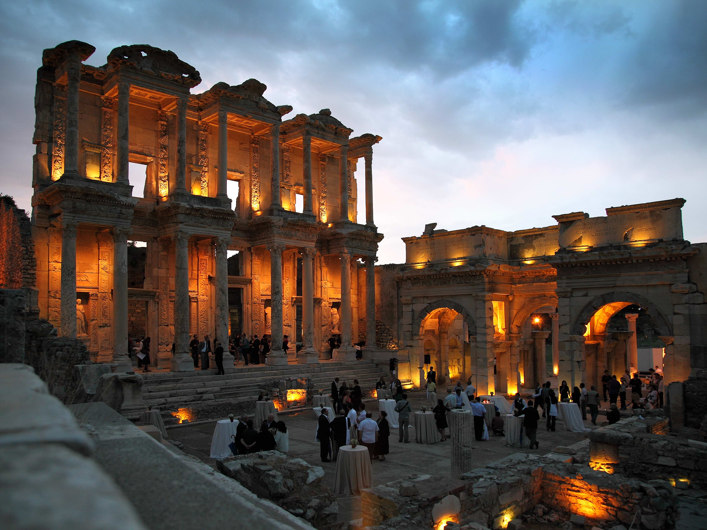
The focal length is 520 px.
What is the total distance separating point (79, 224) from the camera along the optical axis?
18748mm

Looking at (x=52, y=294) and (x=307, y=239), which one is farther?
(x=307, y=239)

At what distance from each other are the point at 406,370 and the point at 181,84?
16.4 meters

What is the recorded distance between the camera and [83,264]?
20211 millimetres

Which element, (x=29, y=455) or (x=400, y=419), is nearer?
(x=29, y=455)

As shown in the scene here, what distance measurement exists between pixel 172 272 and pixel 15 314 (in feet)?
60.0

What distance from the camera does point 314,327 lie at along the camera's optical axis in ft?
90.0

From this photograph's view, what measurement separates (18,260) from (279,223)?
10094mm

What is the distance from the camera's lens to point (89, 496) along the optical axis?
1161mm

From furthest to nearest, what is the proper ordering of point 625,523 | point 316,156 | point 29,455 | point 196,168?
point 316,156
point 196,168
point 625,523
point 29,455

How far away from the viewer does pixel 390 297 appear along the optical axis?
97.1 ft

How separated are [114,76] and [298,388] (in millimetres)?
13848

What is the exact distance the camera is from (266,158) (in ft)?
86.1

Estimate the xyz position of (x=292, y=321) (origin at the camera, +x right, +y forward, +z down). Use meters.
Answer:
(-3.06, 26.11, 2.84)

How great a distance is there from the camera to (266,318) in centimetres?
2554

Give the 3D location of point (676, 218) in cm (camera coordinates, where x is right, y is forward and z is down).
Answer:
(1104, 1805, -159)

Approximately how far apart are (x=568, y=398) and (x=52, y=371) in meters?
15.4

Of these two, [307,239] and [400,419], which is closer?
[400,419]

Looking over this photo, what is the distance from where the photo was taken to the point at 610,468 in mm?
11862

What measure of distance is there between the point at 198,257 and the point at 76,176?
21.7 feet

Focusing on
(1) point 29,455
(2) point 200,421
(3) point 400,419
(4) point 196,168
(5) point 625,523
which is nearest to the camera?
(1) point 29,455

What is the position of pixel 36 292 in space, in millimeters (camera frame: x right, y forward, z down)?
(-10797, 17738, 936)

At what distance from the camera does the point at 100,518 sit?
1.10 m
